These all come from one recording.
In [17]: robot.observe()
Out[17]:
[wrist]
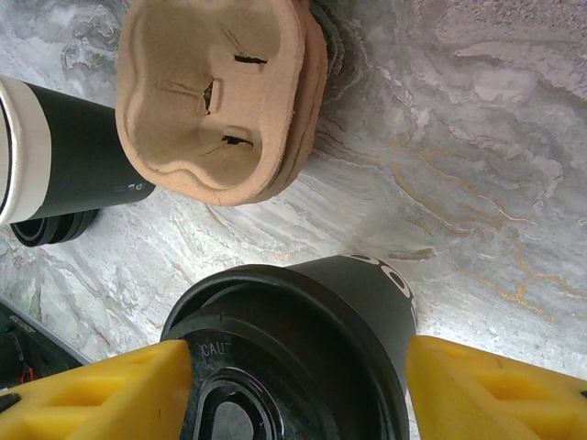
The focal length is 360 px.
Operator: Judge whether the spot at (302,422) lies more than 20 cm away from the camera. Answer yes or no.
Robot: No
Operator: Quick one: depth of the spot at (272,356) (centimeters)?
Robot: Approx. 8.9 cm
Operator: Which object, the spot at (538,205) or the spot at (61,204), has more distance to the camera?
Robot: The spot at (61,204)
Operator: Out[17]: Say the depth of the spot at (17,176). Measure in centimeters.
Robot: Approx. 17.0 cm
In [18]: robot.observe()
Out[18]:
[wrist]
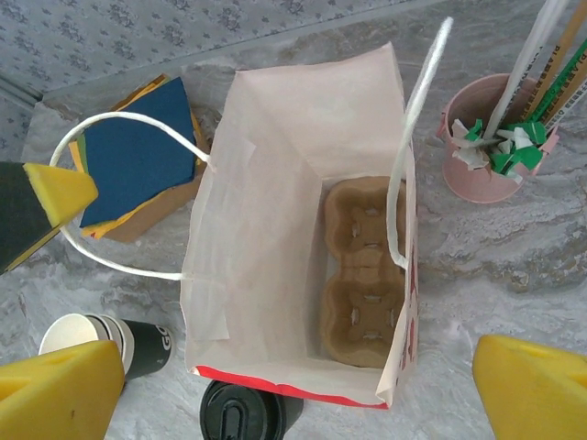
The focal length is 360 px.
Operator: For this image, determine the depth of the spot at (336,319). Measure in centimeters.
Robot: Approx. 40.2 cm
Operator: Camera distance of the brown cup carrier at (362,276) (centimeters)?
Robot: Approx. 42.0 cm
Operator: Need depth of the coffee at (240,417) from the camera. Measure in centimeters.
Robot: Approx. 32.7 cm
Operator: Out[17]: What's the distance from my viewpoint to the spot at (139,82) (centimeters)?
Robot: Approx. 18.5 cm
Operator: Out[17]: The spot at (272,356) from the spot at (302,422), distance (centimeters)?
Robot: Approx. 1.7 cm
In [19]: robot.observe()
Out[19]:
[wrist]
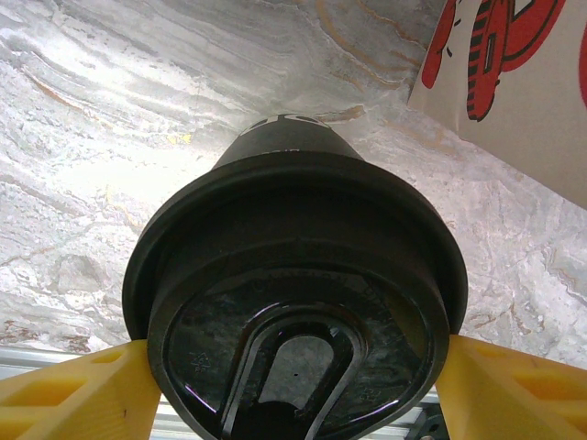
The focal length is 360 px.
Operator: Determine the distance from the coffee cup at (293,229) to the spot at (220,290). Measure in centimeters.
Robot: Approx. 1.9 cm
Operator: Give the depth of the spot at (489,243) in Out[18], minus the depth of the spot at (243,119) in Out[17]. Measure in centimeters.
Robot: 20.1 cm
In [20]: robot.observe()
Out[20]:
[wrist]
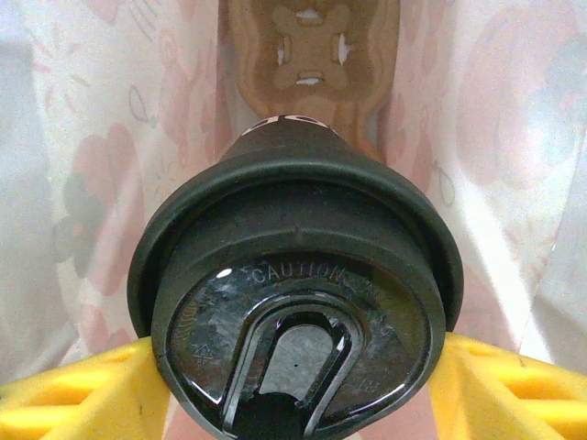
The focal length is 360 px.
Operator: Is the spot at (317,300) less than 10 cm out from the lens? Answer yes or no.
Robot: Yes
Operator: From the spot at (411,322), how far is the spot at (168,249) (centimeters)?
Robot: Approx. 5.9 cm
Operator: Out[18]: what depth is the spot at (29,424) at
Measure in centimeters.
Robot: Approx. 6.3 cm
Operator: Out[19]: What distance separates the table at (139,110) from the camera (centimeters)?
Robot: Approx. 17.2 cm
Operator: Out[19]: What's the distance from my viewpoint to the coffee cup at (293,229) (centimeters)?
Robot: Approx. 6.9 cm
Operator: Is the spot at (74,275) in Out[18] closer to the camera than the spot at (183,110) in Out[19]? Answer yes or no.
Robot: No
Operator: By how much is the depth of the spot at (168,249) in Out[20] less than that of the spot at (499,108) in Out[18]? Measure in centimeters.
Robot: 26.4 cm
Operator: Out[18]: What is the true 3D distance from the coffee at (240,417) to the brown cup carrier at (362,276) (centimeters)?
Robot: Approx. 19.7 cm
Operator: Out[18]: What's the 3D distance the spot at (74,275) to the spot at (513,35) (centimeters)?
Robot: Approx. 76.3 cm
